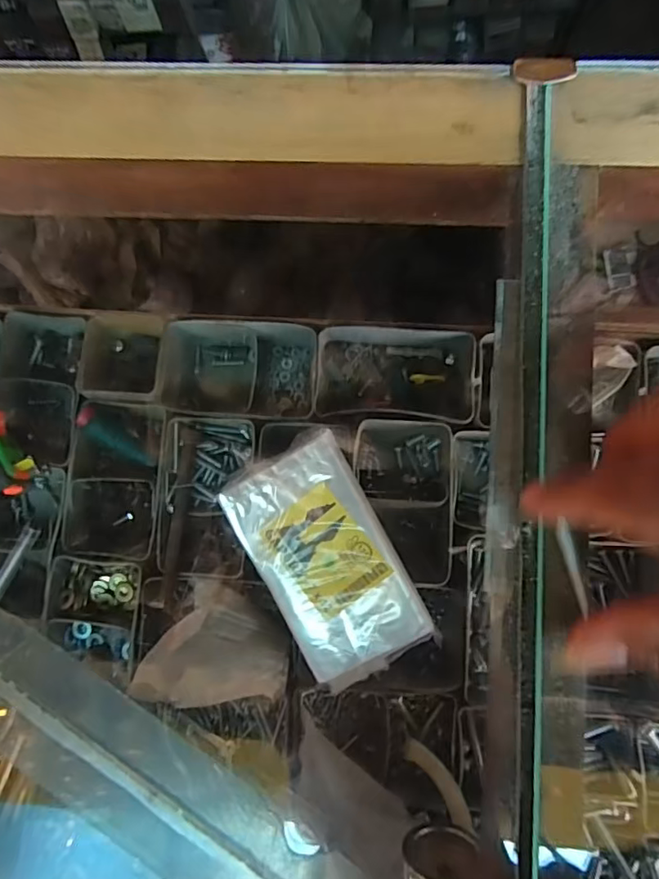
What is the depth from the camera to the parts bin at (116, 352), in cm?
36.9
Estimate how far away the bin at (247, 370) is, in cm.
36.4
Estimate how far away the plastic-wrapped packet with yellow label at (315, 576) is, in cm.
30.8
